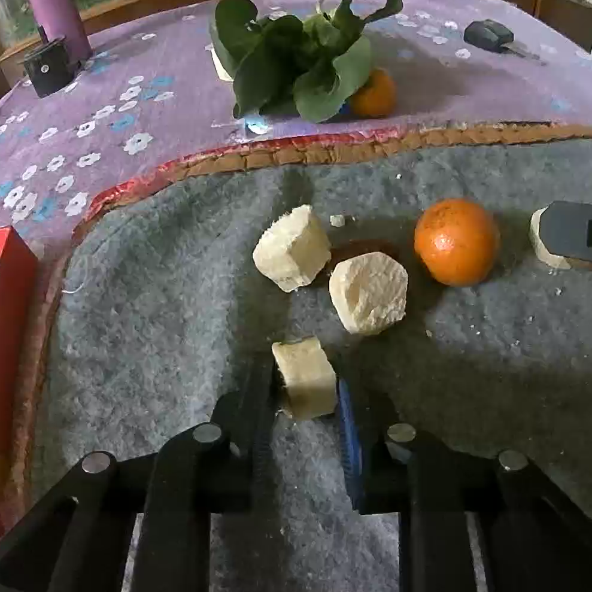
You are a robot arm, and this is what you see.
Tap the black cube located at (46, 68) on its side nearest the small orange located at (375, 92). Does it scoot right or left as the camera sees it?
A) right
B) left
B)
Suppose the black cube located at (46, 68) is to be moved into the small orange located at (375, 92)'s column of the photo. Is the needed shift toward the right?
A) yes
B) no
A)
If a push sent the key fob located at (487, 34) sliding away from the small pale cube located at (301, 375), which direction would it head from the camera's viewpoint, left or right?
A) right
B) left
A)
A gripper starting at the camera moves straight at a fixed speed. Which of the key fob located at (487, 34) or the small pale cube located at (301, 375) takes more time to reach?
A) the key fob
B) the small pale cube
A)
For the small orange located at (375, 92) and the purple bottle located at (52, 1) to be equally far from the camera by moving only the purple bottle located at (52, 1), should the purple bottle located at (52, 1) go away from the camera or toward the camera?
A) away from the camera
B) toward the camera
B)
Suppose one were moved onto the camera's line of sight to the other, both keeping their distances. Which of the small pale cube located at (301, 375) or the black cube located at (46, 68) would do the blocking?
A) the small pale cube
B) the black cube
A)
